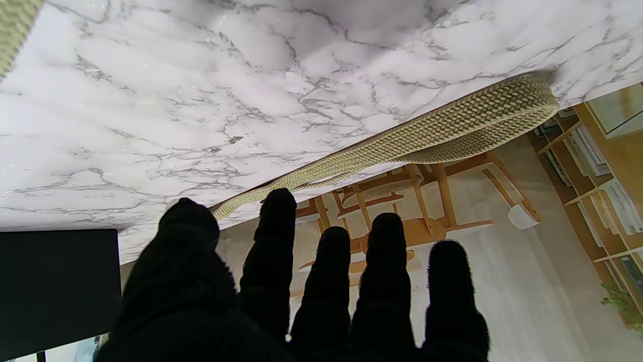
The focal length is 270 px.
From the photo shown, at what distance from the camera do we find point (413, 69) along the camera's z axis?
197mm

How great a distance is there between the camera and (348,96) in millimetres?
213

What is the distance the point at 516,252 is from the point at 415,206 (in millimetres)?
203

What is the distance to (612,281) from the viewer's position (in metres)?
0.472

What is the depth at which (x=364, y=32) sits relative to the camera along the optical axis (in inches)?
6.02

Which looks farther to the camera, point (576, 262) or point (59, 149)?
point (576, 262)

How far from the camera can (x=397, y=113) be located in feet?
0.849

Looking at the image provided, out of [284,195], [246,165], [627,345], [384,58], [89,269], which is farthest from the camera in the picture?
[627,345]

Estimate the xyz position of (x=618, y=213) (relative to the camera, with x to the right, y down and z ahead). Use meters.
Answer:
(0.563, 0.039, 0.499)

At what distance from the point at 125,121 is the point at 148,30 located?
80 mm

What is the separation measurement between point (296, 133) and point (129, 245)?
483 mm

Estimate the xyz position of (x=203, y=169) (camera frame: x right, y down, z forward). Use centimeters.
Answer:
(-11.6, -2.3, 28.3)

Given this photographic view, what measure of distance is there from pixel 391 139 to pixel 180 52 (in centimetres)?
21.5

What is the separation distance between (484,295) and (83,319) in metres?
0.647

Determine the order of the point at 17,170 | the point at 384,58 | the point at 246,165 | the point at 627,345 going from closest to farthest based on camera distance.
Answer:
the point at 384,58
the point at 17,170
the point at 246,165
the point at 627,345

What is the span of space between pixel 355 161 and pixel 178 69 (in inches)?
8.39

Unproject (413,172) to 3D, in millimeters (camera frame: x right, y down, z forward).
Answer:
(220, -45, 619)

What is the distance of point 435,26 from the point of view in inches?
6.34

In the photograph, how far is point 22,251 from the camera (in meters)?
0.329

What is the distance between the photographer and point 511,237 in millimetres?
534

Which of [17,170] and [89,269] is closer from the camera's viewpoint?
[17,170]

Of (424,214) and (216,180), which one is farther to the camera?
(424,214)

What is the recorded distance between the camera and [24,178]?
217 millimetres
